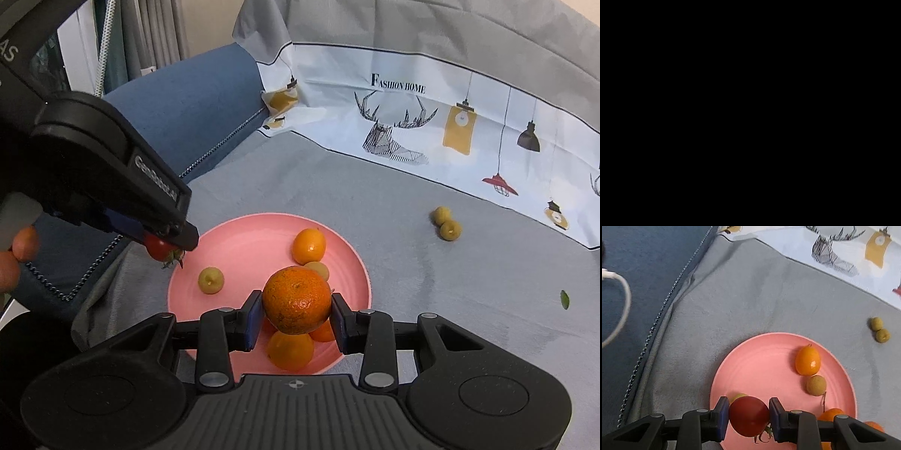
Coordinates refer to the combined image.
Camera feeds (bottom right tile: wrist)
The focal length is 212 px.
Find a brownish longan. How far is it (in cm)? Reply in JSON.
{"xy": [816, 385], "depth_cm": 26.6}
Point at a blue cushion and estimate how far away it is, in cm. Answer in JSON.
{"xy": [628, 246], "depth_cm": 17.1}
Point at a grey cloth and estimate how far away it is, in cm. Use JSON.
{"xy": [784, 289], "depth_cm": 35.9}
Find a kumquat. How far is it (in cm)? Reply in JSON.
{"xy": [807, 359], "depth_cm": 27.3}
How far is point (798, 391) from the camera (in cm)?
27.7
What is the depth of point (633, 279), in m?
0.177
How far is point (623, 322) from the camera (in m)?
0.131
